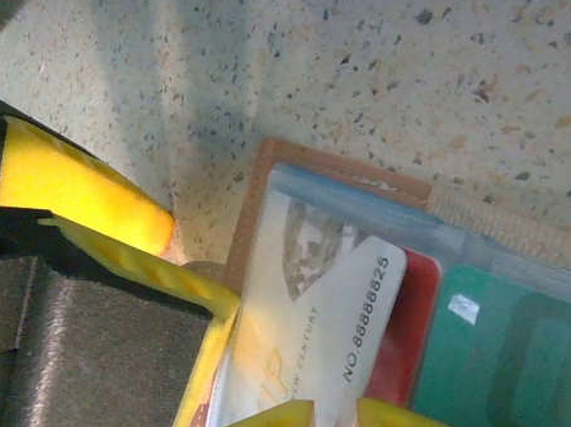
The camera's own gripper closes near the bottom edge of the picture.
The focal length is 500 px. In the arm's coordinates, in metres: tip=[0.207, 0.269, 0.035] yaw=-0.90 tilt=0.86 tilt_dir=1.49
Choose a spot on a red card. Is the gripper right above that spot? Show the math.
Red card: at (418, 312)
Where the gripper would land: (394, 403)
Offset right in the picture ≈ 0.006 m
Offset up in the picture ≈ 0.019 m
Picture right, in the arm's axes = (cos(yaw), sin(yaw)) = (cos(-0.90), sin(-0.90)) = (0.622, -0.783)
Picture up, in the arm's axes = (-sin(yaw), cos(yaw)) = (0.783, 0.622)
Move = offset right × picture right + offset up × picture up = 0.006 × (0.622, -0.783) + 0.019 × (0.783, 0.622) = (0.019, 0.007) m
Goal = tip + move = (0.207, 0.269) + (0.019, 0.007) = (0.226, 0.276) m
Length of the move = √(0.019² + 0.007²) = 0.02025 m
Lined up (within 0.02 m)? 0.02025 ≥ 0.02, so no
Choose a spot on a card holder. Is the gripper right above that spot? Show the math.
Card holder: at (335, 172)
Where the gripper would land: (394, 403)
Offset right in the picture ≈ -0.018 m
Offset up in the picture ≈ 0.054 m
Picture right, in the arm's axes = (cos(yaw), sin(yaw)) = (cos(-0.90), sin(-0.90)) = (0.622, -0.783)
Picture up, in the arm's axes = (-sin(yaw), cos(yaw)) = (0.783, 0.622)
Move = offset right × picture right + offset up × picture up = -0.018 × (0.622, -0.783) + 0.054 × (0.783, 0.622) = (0.031, 0.048) m
Goal = tip + move = (0.207, 0.269) + (0.031, 0.048) = (0.238, 0.317) m
Length of the move = √(0.031² + 0.048²) = 0.057 m
Lined up (within 0.02 m)? 0.057 ≥ 0.02, so no
